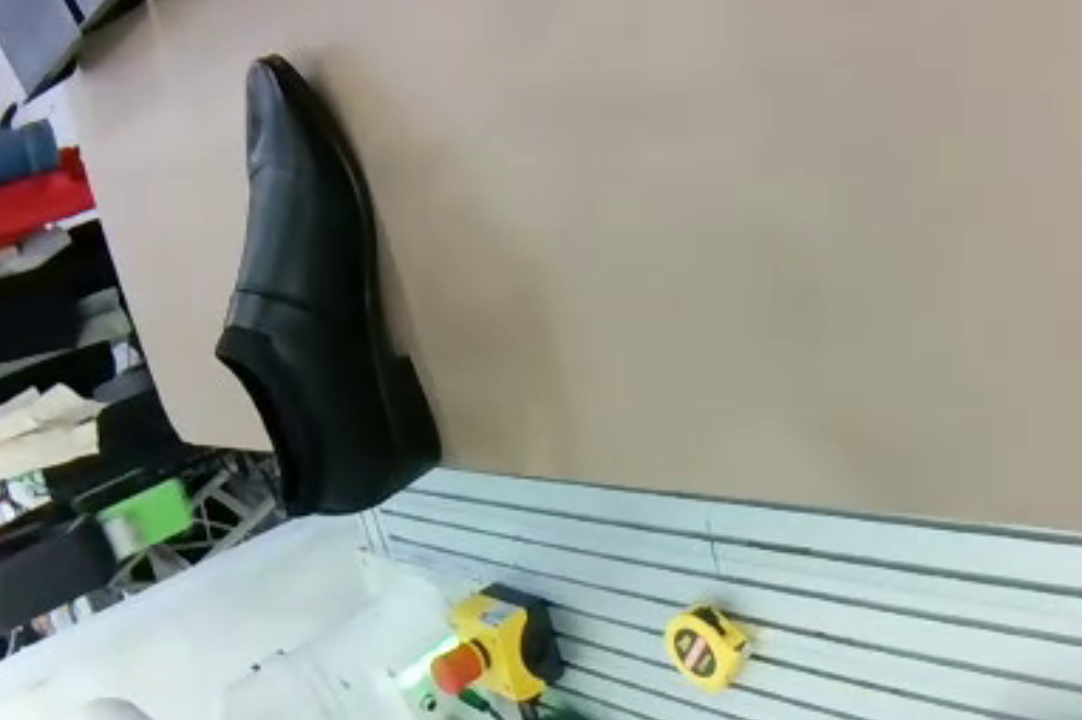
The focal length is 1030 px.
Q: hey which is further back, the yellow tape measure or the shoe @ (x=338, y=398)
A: yellow tape measure
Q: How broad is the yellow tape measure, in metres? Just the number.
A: 0.058
